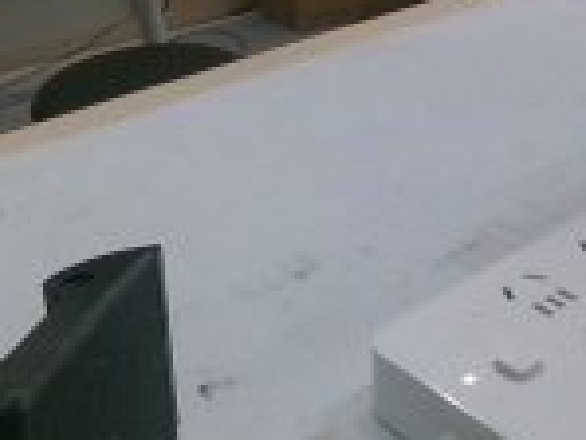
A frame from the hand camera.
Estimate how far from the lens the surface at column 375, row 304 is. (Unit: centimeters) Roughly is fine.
34
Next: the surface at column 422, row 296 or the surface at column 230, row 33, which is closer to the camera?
surface at column 422, row 296
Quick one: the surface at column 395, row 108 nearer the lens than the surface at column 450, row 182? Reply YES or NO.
NO
